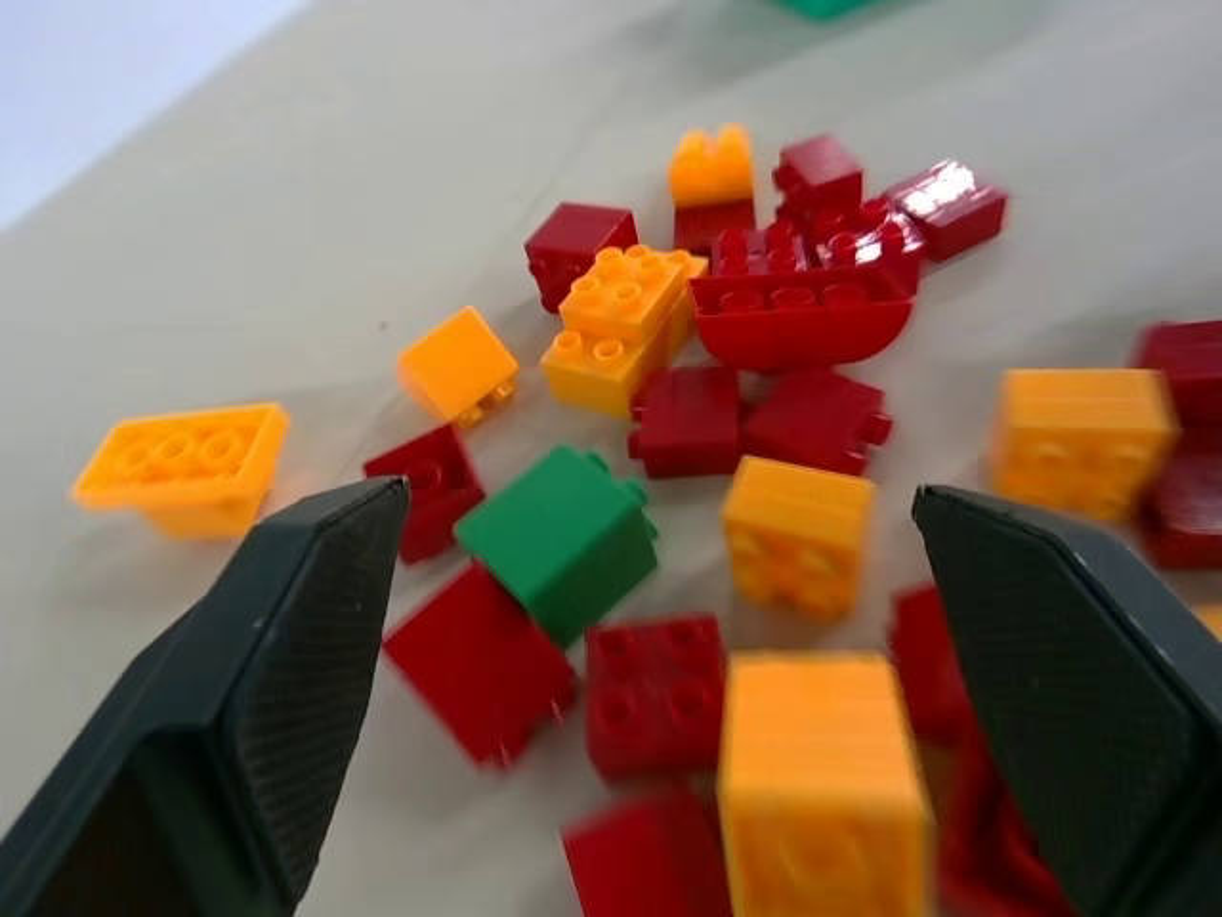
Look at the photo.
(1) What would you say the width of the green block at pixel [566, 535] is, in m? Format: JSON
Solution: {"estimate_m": 0.04}
